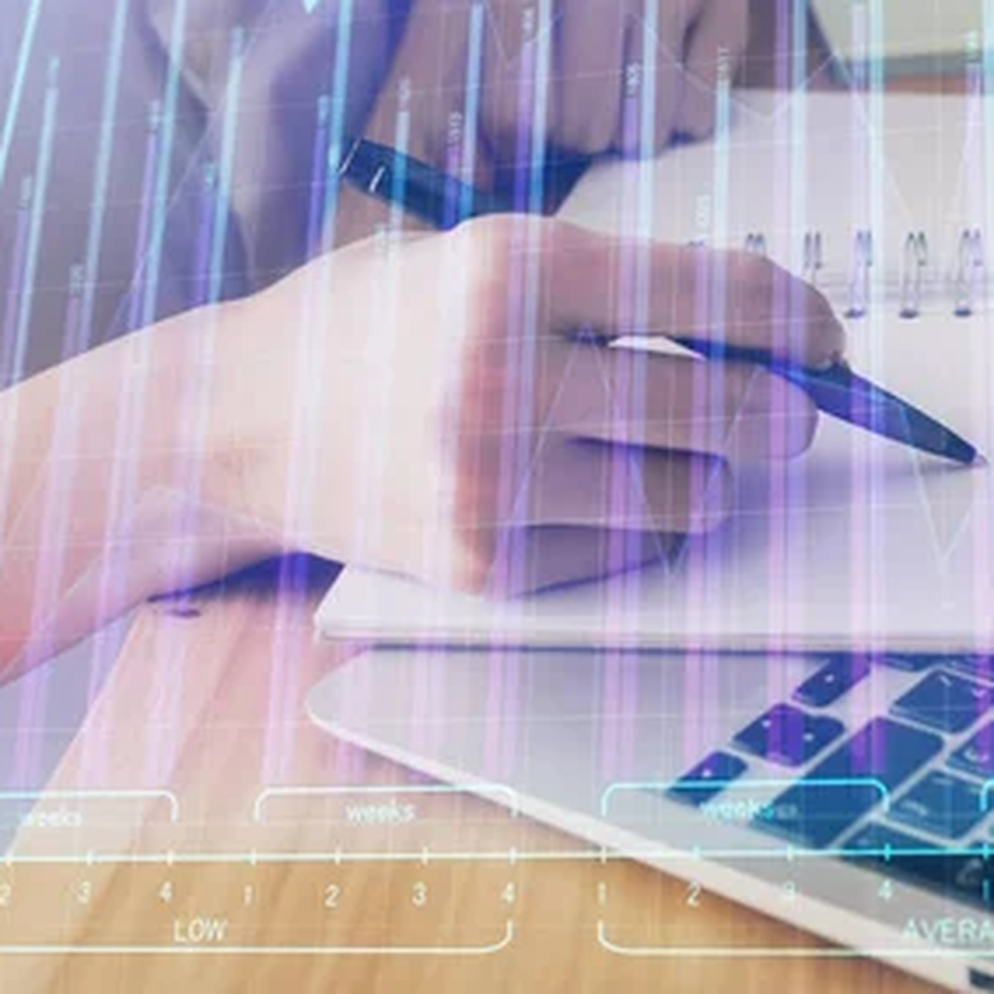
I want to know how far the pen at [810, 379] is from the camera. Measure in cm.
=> About 43.4 cm
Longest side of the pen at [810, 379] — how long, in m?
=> About 0.136 m
